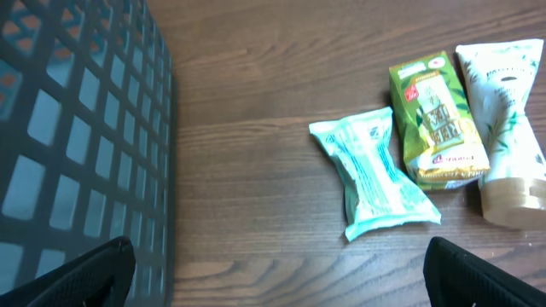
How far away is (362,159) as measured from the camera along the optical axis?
0.867 ft

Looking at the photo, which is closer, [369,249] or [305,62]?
[369,249]

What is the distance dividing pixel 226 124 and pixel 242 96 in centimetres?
4.5

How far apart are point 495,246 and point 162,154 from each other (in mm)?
321

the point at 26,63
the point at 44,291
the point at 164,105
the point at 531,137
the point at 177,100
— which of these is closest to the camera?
the point at 44,291

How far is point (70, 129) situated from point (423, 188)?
0.892 feet

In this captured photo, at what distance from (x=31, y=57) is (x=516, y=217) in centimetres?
33.5

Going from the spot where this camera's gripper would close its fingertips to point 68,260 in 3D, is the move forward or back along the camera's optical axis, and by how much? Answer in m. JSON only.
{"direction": "forward", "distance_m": 0.037}

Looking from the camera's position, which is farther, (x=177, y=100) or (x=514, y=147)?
(x=177, y=100)

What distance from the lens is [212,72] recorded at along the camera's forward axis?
389mm

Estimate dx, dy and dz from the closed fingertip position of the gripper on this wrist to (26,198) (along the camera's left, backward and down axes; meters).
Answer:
(0.105, -0.022, -0.015)

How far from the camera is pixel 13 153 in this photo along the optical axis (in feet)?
0.38

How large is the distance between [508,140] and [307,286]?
0.21 meters

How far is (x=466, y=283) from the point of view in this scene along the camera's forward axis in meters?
0.07

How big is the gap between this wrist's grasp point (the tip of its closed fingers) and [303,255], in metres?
0.19

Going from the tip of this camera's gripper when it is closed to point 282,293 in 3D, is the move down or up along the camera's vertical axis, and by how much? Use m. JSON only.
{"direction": "down", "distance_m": 0.096}

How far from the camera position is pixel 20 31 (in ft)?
0.42

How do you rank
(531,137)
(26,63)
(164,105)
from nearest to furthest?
1. (26,63)
2. (531,137)
3. (164,105)

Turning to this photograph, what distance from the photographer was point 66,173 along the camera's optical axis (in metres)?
0.14

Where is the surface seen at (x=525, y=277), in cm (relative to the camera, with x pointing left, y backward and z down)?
(-21.2, -23.2, 10.4)

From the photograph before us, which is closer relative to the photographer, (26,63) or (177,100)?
(26,63)

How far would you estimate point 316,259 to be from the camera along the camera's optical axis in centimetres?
26.4

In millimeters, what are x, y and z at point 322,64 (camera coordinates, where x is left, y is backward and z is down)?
(-63, -364, -118)

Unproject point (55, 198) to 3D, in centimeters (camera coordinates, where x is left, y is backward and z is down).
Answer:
(10.5, -13.1, 2.1)

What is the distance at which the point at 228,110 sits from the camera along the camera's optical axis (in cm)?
35.6

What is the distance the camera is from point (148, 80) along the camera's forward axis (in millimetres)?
267
